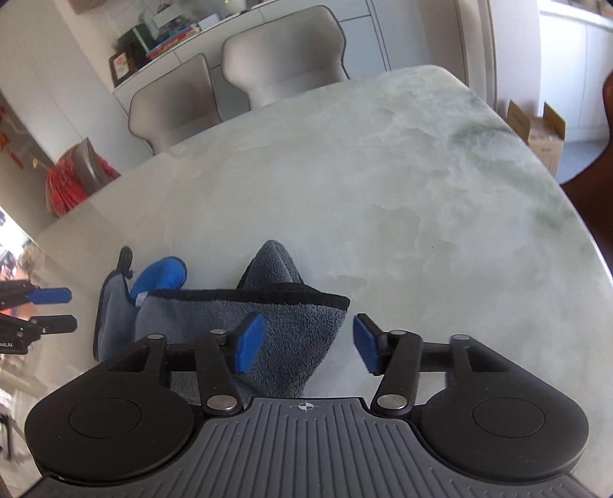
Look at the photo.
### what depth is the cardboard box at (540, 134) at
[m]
approximately 0.753 meters

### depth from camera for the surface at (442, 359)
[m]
approximately 0.080 meters

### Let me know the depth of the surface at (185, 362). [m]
approximately 0.082 meters

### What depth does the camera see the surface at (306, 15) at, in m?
approximately 0.716 meters

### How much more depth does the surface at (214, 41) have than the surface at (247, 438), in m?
approximately 0.830 meters

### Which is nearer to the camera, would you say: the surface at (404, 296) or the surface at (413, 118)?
the surface at (404, 296)

